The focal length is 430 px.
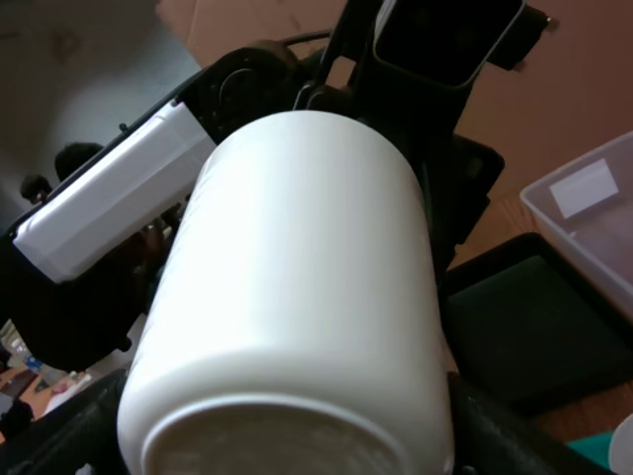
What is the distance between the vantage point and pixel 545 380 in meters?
0.52

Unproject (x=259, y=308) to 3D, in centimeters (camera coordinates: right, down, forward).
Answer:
(-1.0, 1.2, 7.0)

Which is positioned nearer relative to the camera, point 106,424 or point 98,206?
point 106,424

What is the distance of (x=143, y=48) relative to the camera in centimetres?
330.3

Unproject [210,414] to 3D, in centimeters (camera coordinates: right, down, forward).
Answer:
(-1.7, 2.8, 6.6)

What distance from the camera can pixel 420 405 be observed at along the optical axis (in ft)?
0.23

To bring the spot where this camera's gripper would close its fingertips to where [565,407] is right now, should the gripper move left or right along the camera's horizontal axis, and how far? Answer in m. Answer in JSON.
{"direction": "right", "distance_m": 0.279}

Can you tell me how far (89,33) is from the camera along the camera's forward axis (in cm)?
326.0

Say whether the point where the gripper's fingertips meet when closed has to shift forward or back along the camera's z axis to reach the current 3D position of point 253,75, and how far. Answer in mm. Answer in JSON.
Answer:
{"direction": "forward", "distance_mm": 149}

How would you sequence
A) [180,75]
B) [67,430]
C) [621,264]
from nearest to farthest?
1. [67,430]
2. [621,264]
3. [180,75]

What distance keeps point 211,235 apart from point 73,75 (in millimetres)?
4093

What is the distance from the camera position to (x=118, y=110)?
350.1cm

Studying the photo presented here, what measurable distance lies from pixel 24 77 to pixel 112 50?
2.745 ft

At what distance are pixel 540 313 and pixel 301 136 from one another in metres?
0.60

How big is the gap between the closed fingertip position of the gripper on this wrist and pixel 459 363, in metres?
0.57

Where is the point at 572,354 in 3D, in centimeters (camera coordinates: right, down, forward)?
(30.3, 13.9, 53.1)

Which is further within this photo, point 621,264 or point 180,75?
point 180,75

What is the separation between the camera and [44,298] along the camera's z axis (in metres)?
0.31

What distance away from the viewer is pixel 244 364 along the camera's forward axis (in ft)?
0.21

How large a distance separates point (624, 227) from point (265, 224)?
2.355ft

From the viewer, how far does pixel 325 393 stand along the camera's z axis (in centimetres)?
6.5

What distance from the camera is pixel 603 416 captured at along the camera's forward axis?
1.515 feet

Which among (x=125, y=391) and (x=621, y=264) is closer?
(x=125, y=391)

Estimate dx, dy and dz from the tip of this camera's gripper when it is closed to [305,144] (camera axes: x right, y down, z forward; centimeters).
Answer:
(0.5, -5.7, 1.1)

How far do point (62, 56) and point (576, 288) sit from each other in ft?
13.04

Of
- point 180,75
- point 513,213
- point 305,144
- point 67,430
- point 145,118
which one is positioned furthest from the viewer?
point 180,75

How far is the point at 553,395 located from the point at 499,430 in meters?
0.49
